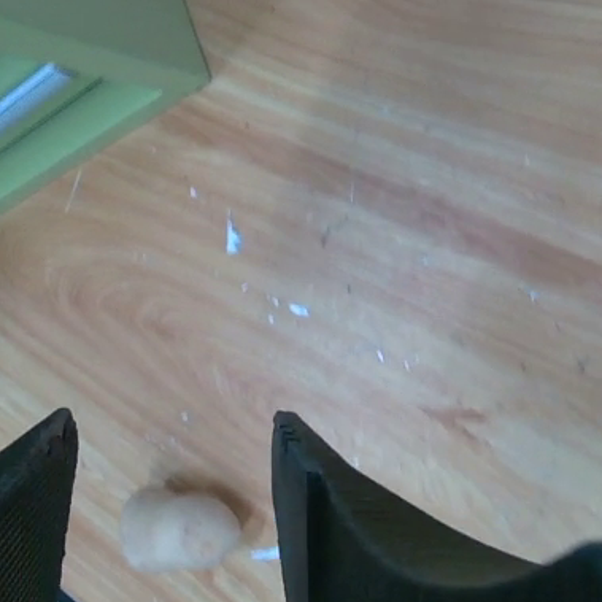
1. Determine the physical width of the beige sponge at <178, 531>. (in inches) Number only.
1.3
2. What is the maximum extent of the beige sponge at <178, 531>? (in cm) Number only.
5.4
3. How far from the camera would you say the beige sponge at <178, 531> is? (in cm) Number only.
29.3
